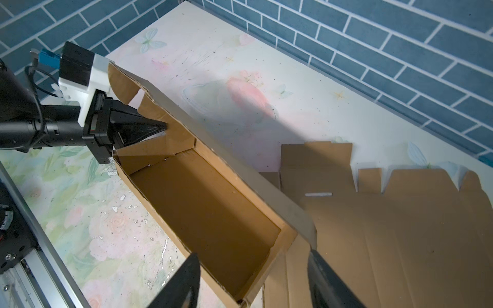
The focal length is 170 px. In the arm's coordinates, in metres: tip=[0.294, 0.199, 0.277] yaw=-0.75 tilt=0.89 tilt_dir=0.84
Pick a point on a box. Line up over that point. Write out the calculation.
Box: pixel (208, 210)
Where the gripper would land: (252, 249)
Offset right in the image ~ -0.083 m
Offset up in the image ~ 0.063 m
Image right, in the arm's axes = (cos(yaw), sin(yaw)) = (cos(-0.75), sin(-0.75)) = (0.732, -0.682)
Image up, in the arm's axes = (-sin(yaw), cos(yaw)) = (0.682, 0.732)
Move = offset right * image right + offset up * image up = -0.083 * (0.732, -0.682) + 0.063 * (0.682, 0.732) = (-0.018, 0.103) m
New position = tip + move = (0.294, 0.199) + (-0.018, 0.103) = (0.276, 0.302) m
Length of the move = sqrt((-0.018)**2 + 0.103**2) = 0.105 m
Lined up to begin with (within 0.02 m)? 0.105 >= 0.02, so no
